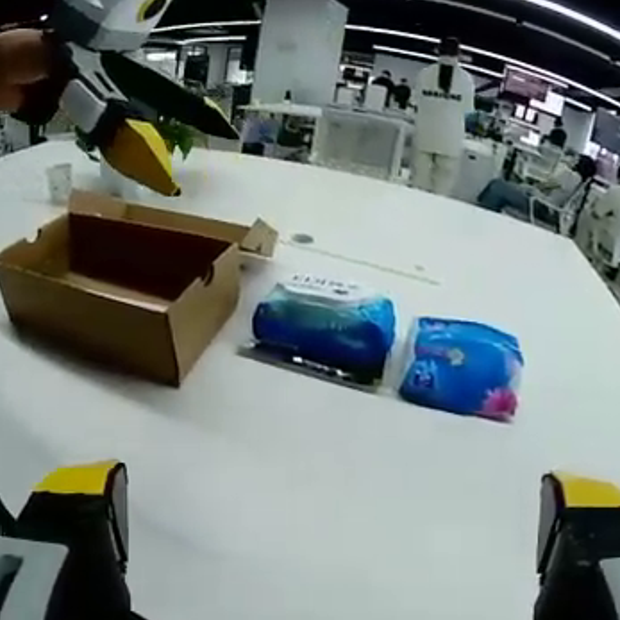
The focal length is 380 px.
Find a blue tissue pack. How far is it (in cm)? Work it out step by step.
Pixel: (327, 322)
Edges: (263, 301), (392, 343)
Span in pixels = √((392 - 263)² + (343 - 301)²) = 136 px
True span ≈ 13.9 cm
Distance = focal length × true span / span in pixels = 380 × 13.9 / 136 = 38.8 cm
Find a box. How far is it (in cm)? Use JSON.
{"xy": [125, 284], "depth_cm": 46.8}
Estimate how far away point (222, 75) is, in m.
5.111
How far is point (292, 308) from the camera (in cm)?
38.4
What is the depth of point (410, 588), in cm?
20.6
